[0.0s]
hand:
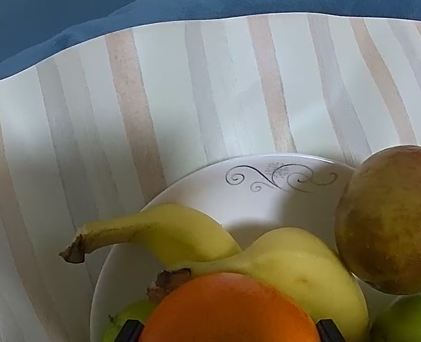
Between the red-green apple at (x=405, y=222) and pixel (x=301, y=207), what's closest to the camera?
the red-green apple at (x=405, y=222)

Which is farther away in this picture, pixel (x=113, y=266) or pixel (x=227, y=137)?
pixel (x=227, y=137)

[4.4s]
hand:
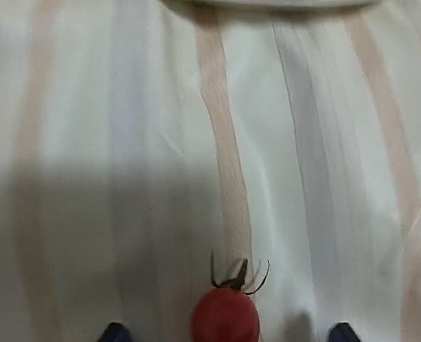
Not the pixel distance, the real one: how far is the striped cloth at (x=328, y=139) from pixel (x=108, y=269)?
102 mm

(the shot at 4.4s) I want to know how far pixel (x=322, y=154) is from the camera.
126 mm

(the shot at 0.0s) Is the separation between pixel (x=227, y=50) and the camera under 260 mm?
yes

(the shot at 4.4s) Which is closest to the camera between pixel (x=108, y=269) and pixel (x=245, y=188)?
pixel (x=108, y=269)

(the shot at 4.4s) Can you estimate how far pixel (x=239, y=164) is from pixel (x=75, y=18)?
103 mm

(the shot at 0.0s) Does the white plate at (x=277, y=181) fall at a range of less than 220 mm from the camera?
yes

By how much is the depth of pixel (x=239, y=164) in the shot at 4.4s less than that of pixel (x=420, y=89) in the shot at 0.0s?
44 mm

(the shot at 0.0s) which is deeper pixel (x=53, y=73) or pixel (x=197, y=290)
pixel (x=53, y=73)

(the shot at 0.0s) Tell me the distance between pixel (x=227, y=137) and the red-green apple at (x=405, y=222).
93 mm

